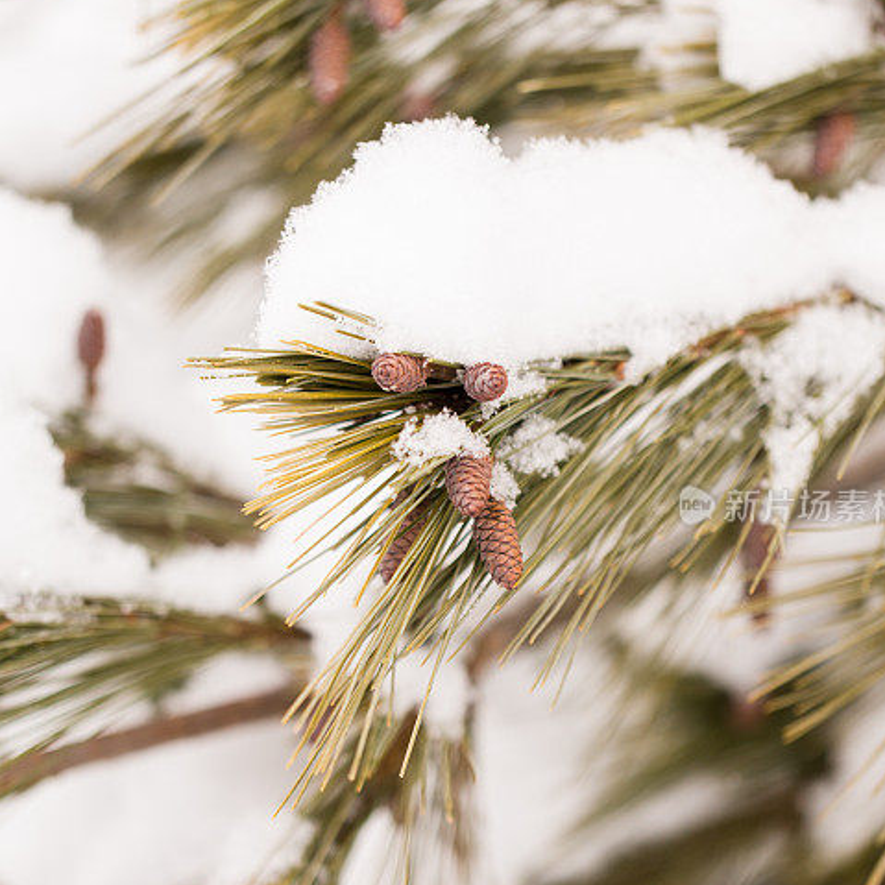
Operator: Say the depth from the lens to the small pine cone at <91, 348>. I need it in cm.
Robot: The estimated depth of the small pine cone at <91, 348> from the camera is 41.5 centimetres.
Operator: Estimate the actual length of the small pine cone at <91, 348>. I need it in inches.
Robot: The physical length of the small pine cone at <91, 348> comes to roughly 1.1 inches.
